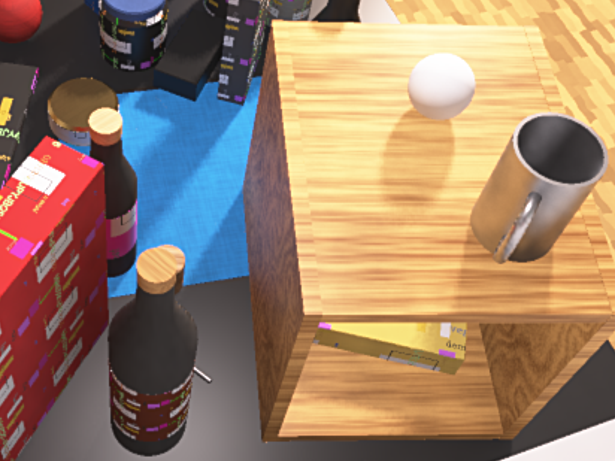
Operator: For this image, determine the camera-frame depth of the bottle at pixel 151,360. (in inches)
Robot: 30 inches
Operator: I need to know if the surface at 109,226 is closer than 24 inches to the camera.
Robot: No
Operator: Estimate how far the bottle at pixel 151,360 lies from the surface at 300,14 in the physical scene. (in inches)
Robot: 25 inches
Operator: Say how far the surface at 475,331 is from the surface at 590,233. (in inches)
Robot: 10 inches
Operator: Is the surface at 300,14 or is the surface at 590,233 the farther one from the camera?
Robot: The surface at 300,14
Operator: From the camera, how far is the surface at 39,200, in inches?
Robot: 29 inches
